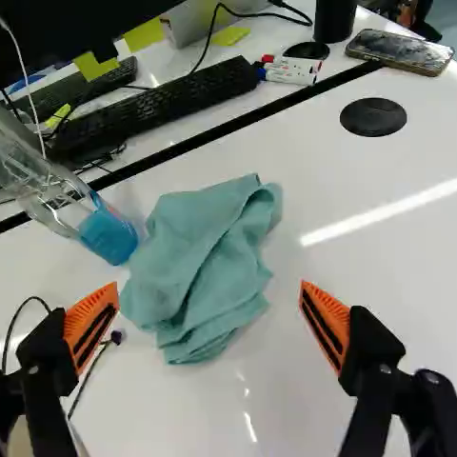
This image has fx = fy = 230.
Q: Not the length, the width: how wide is the towel (cm)?
A: About 17.2 cm.
